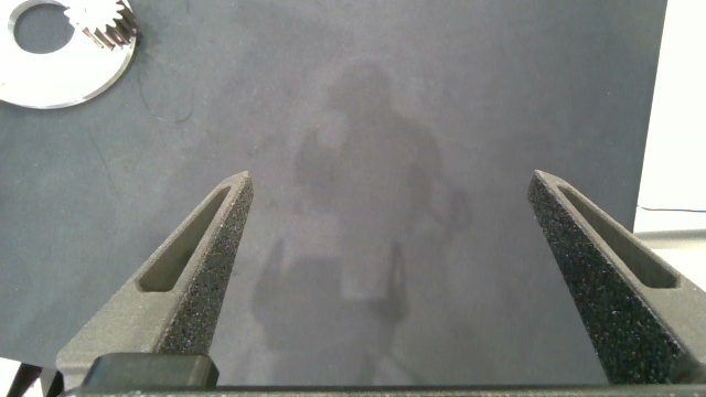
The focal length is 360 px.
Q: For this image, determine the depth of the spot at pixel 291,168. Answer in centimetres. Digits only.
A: 31.9
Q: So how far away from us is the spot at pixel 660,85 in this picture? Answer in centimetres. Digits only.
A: 39.0
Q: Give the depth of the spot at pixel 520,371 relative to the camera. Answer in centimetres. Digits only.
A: 32.5
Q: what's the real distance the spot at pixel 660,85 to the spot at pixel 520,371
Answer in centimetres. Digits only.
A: 34.2
